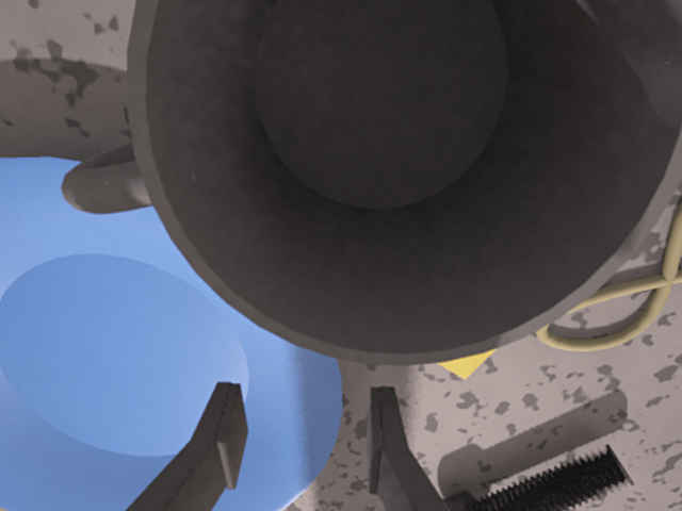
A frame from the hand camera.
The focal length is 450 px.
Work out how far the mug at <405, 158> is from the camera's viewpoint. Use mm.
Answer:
162 mm.
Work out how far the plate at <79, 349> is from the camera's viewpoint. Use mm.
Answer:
204 mm.
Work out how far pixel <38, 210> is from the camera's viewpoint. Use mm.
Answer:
164 mm.
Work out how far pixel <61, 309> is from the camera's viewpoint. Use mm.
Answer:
195 mm.
